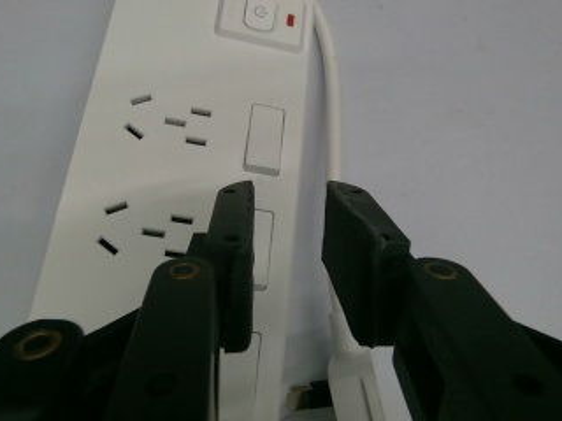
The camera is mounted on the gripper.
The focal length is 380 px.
Give the depth of the white power strip at pixel (180, 165) relative to the camera. Use metres. Digits only.
Answer:
0.141
Camera-to-power button at pixel (259, 16) range, in metres? Digits only.
Answer:
0.164
Quick sanity check: the spot at pixel (415, 142) more than 0.082 m out from the camera?
Answer:
Yes.
